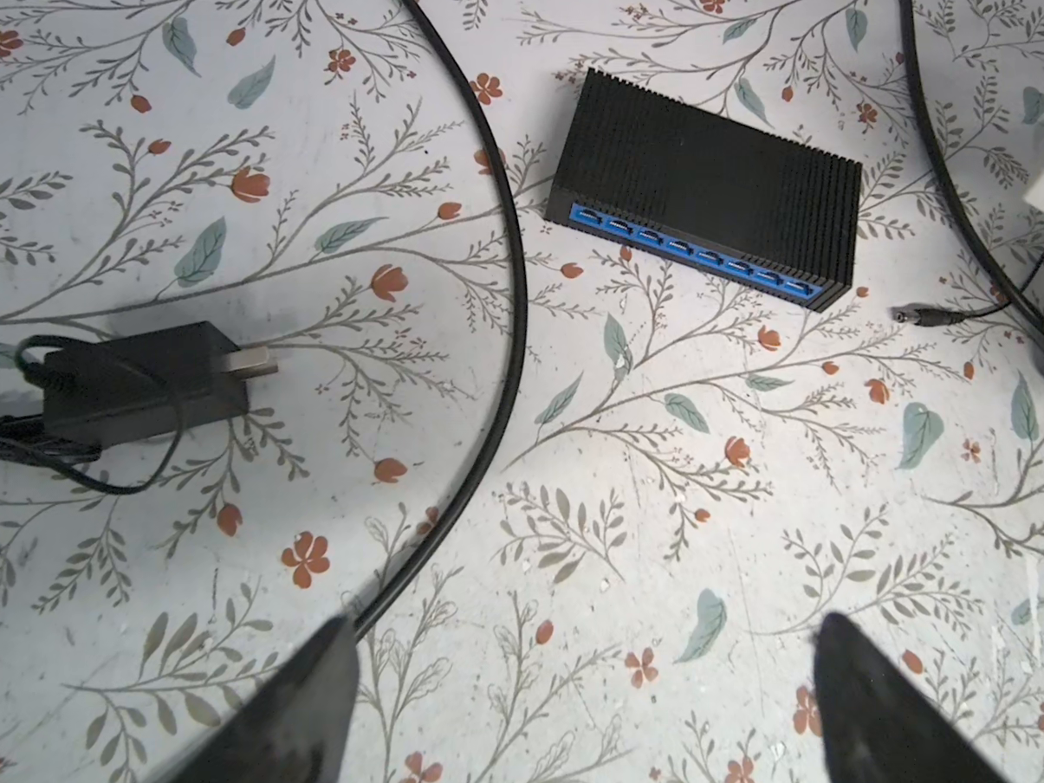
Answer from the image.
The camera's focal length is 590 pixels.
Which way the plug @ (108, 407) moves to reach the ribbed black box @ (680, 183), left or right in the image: right.
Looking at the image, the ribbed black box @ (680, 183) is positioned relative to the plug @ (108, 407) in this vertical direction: up.
